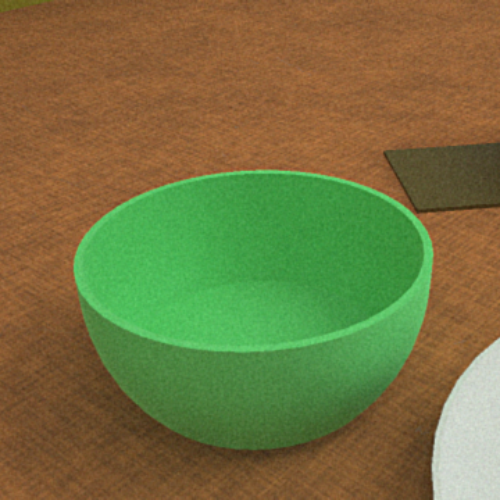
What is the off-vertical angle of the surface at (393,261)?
10°.
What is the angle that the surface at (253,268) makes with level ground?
62°.
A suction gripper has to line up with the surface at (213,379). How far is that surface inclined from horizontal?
87°.
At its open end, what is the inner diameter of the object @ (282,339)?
11.9 centimeters.
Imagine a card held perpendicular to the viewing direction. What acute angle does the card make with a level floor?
60°.
